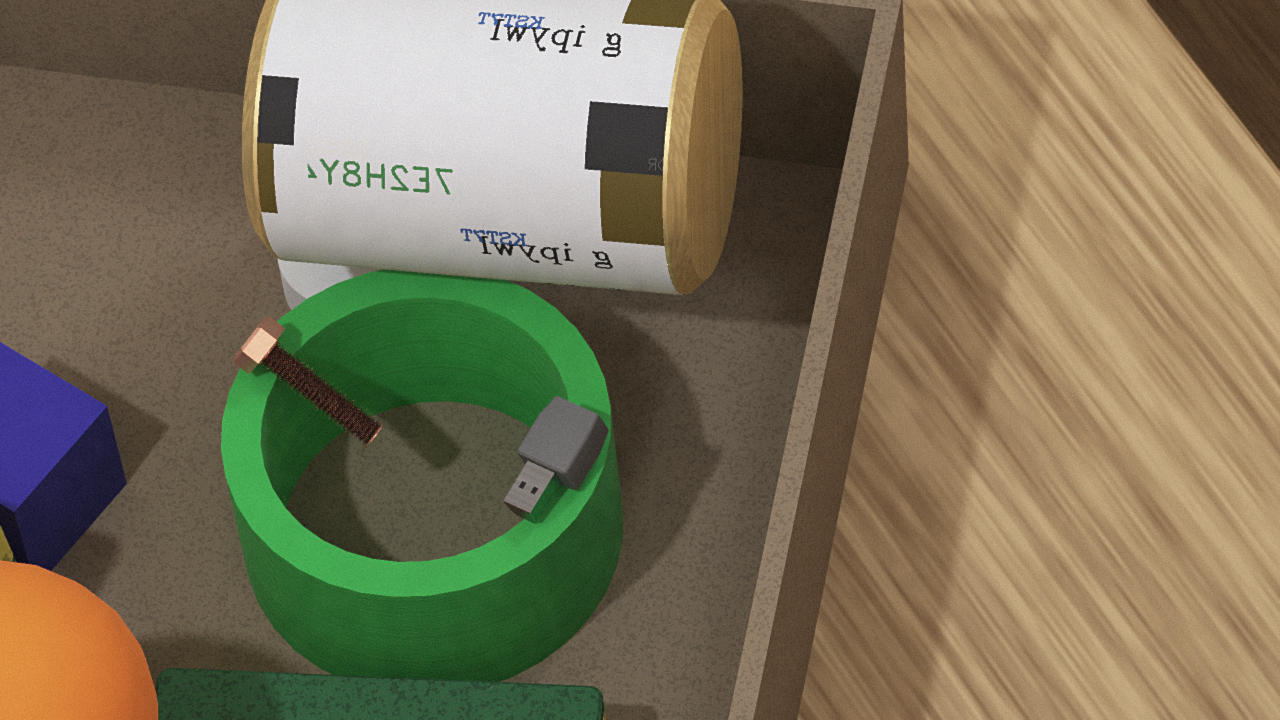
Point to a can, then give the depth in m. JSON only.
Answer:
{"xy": [497, 137], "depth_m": 1.402}

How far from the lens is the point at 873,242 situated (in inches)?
57.83

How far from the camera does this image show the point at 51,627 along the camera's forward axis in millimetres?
1318

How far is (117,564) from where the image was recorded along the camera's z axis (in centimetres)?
147.0

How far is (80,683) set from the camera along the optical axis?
1.314 meters

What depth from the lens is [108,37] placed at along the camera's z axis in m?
1.536

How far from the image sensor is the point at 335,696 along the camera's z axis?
1412mm

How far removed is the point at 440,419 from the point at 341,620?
8.5cm

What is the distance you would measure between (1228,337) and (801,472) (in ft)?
0.507

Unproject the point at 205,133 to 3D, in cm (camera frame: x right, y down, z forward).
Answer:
(-11.4, -5.9, 154.0)

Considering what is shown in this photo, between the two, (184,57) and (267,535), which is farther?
(184,57)

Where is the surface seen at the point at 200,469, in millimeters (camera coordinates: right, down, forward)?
(-111, 28, 1484)

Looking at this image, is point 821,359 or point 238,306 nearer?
point 821,359

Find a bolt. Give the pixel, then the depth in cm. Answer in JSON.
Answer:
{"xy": [303, 380], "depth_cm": 143.4}

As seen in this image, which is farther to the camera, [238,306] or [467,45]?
[238,306]

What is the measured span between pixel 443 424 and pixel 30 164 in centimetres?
13.9

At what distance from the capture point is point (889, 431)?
148.2 centimetres

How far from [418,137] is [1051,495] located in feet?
0.620

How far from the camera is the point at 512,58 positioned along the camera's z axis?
140.5 centimetres
